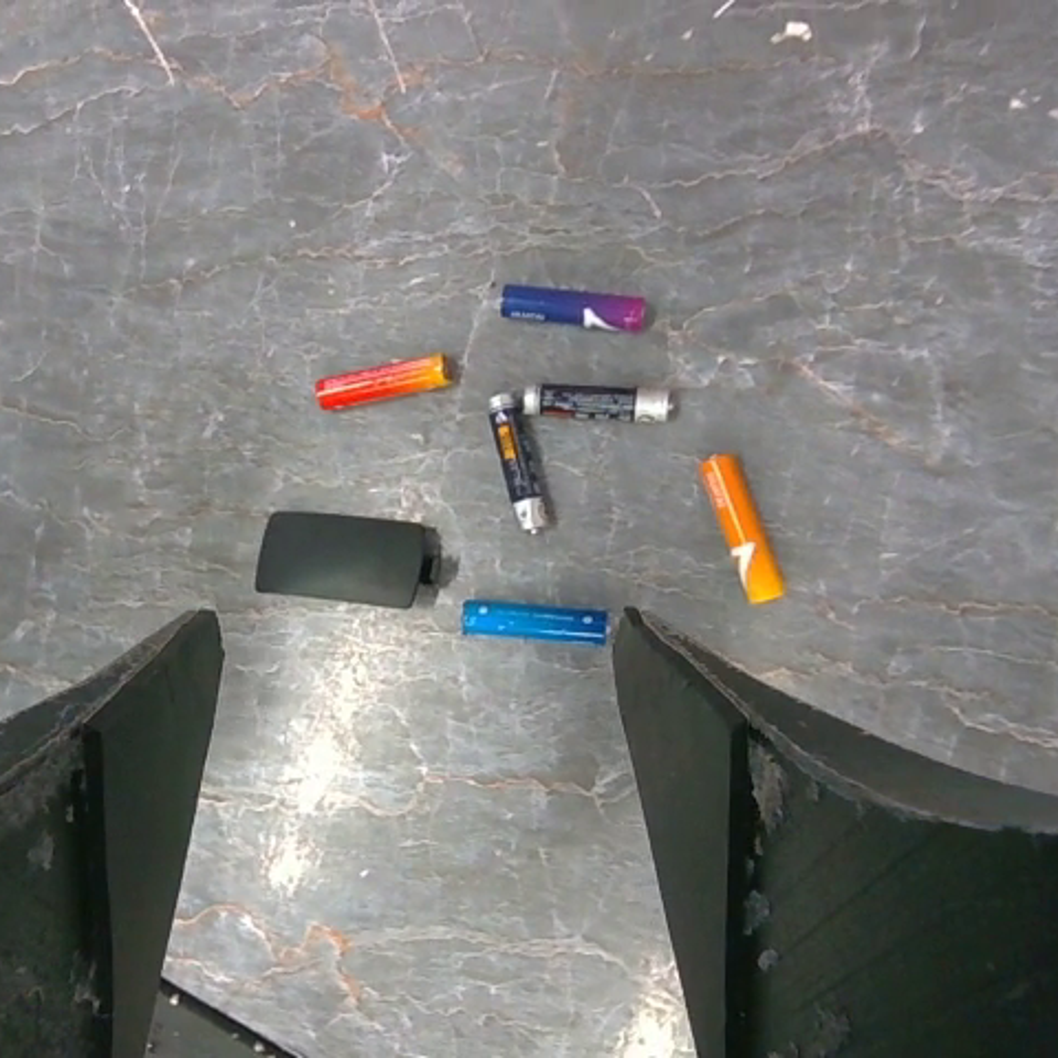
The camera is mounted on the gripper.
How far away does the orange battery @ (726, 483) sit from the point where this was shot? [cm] 24.2 cm
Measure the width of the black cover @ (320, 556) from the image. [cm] 2.7 cm
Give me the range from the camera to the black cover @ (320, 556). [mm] 274 mm
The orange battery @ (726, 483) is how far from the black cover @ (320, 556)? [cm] 12.4 cm
